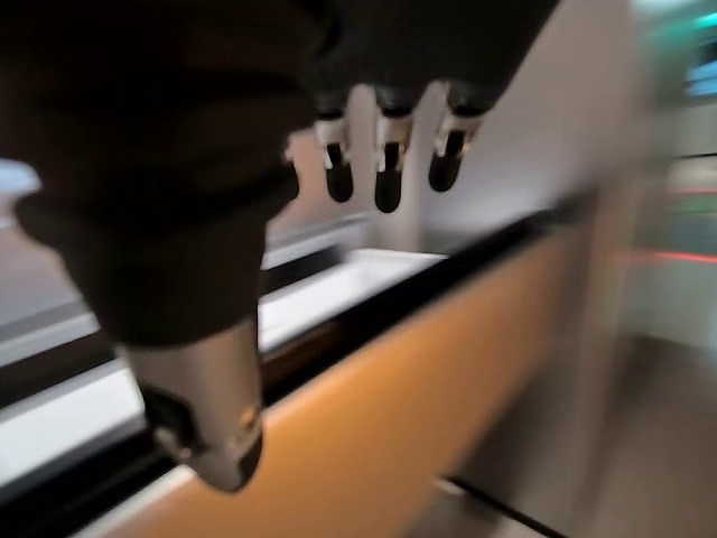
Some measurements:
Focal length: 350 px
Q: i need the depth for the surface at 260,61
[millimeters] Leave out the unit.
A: 50
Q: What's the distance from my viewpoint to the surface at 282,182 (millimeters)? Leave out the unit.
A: 65
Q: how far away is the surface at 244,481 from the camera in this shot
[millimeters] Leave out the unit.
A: 114
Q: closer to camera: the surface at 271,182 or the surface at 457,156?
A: surface at 271,182
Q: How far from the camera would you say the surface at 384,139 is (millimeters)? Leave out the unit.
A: 161
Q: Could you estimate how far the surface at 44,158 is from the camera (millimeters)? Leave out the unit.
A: 49
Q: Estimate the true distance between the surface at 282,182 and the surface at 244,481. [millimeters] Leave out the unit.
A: 97
